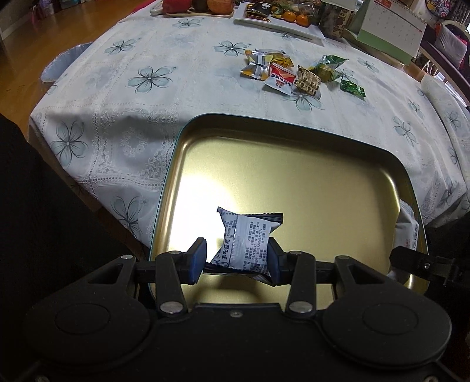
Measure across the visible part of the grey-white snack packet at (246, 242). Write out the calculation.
Real span ≈ 4.1 cm
Edges: (243, 271), (250, 213)
Apparent span = √((250 - 243)² + (271 - 213)²) = 58 px
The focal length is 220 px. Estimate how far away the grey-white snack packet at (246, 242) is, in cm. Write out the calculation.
Distance from the camera = focal length · real span / apparent span = 220 · 4.1 / 58 = 15.6 cm
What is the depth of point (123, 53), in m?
0.342
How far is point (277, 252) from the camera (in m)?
0.120
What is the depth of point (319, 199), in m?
0.241
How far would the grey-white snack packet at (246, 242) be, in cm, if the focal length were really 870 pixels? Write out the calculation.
Distance from the camera = focal length · real span / apparent span = 870 · 4.1 / 58 = 61.5 cm
